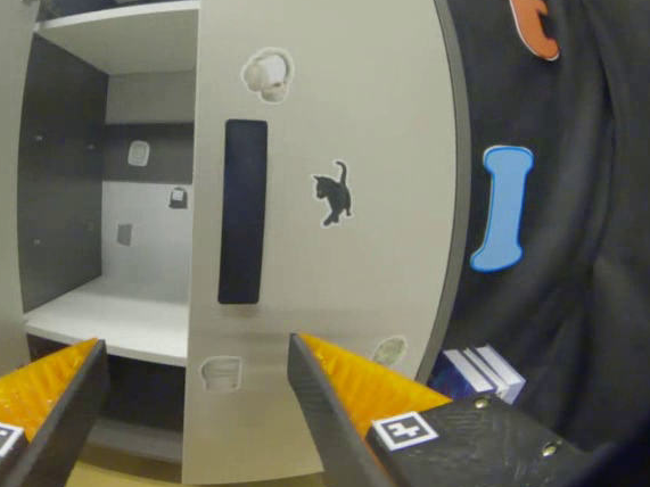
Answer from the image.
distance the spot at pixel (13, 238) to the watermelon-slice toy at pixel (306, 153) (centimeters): not visible
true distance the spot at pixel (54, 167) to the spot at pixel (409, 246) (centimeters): 45.9
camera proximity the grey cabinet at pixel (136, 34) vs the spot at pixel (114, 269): grey cabinet at pixel (136, 34)
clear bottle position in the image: no clear bottle in this image
